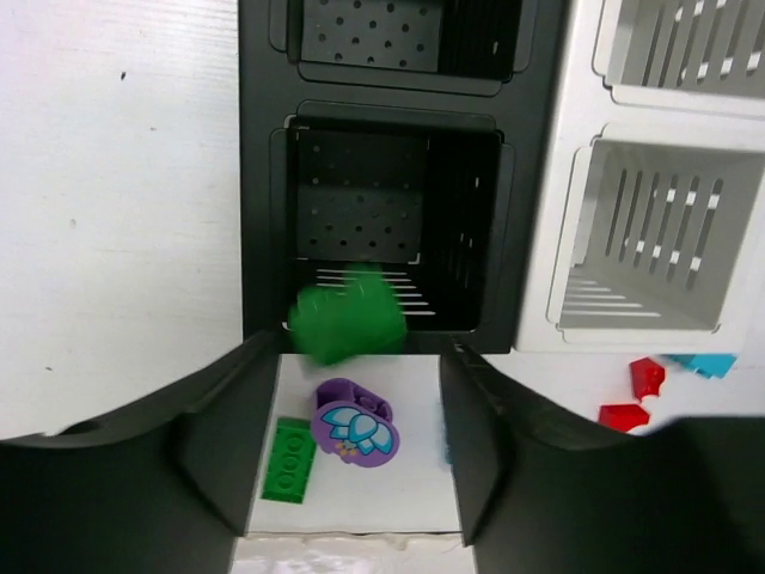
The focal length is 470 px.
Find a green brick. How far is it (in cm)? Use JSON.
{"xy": [293, 449], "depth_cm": 33.5}
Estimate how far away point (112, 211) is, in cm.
28.0
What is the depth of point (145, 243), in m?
0.288
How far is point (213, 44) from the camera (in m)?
0.260
